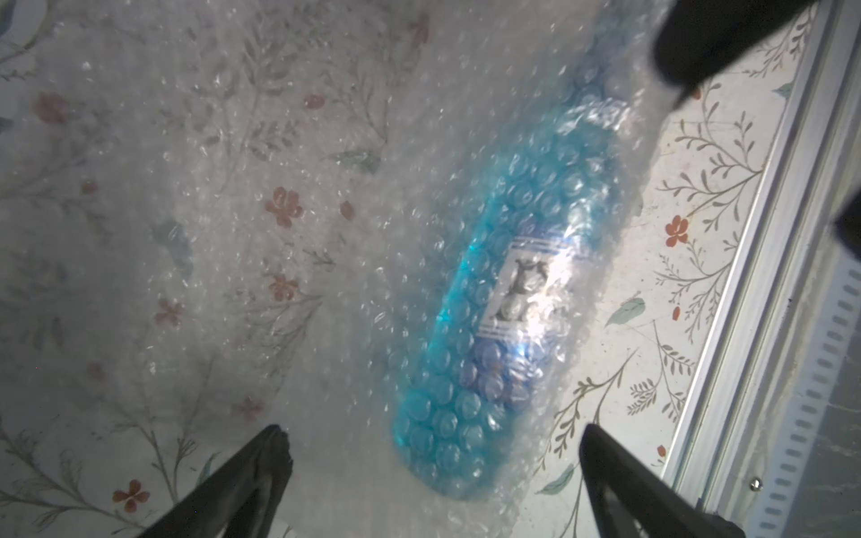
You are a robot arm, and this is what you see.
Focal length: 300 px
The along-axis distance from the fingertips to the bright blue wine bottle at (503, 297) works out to 3.7 cm.
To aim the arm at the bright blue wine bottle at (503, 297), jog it 2.8 cm to the right and 2.6 cm up.
